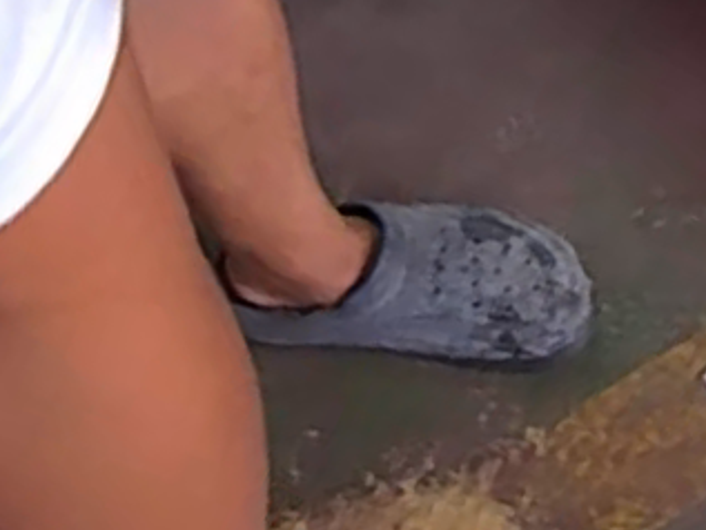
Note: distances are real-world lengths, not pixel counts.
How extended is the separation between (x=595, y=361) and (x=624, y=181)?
15.5 centimetres

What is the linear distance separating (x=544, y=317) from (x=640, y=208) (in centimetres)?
14.1

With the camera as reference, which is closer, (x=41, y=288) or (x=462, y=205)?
(x=41, y=288)

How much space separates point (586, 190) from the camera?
1024 millimetres

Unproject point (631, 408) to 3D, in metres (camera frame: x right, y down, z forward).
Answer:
(0.203, 0.106, 0.943)

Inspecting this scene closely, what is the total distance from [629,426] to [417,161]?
0.292 meters

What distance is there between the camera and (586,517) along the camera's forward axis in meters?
0.916

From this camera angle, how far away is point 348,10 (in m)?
1.203

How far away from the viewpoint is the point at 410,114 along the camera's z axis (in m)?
1.118

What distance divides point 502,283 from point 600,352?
93mm

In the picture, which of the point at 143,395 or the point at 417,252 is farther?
the point at 417,252

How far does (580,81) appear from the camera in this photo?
1.080 metres

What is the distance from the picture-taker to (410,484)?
3.177 ft

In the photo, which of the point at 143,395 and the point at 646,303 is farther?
the point at 646,303

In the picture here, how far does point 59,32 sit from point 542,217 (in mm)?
790

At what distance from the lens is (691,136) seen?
1.028 metres

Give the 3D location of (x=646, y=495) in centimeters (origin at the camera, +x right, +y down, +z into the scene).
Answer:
(20.8, 16.5, 91.3)

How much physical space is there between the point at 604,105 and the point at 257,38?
0.385 m

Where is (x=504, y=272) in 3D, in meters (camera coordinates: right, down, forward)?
(0.111, 0.006, 0.955)

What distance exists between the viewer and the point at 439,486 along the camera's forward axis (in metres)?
0.962

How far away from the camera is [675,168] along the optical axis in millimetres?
1016
